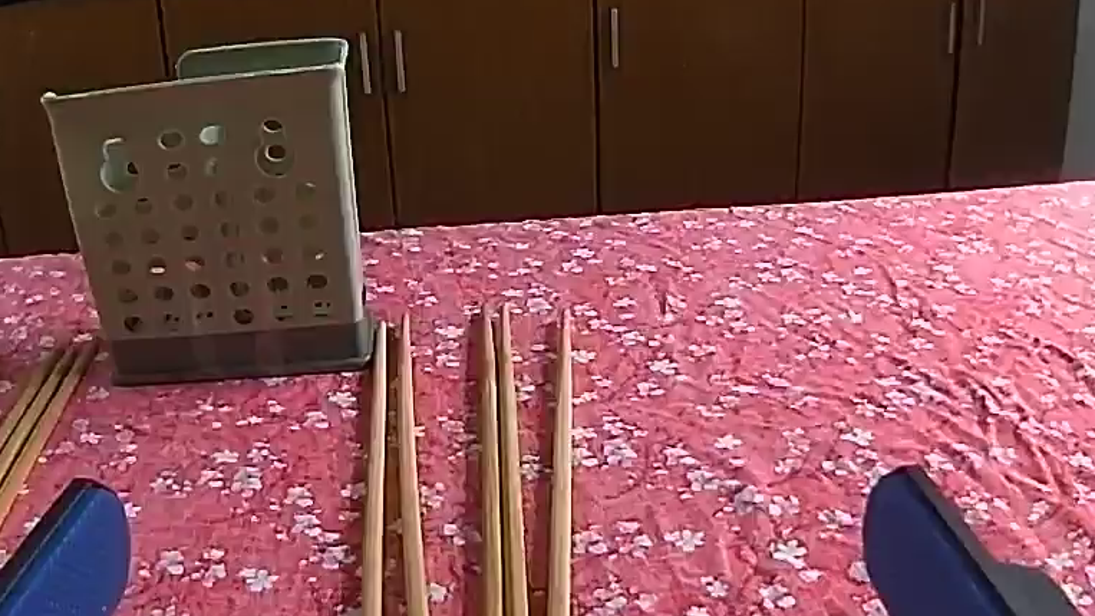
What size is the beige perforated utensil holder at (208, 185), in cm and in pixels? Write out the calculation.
Actual size: about 15.1 cm
Opposite edges: (192, 52), (221, 377)
Size in pixels = sqrt((221 - 192)^2 + (377 - 52)^2) = 326 px
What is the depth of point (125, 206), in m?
0.356
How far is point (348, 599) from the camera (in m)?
0.265
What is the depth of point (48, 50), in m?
1.368
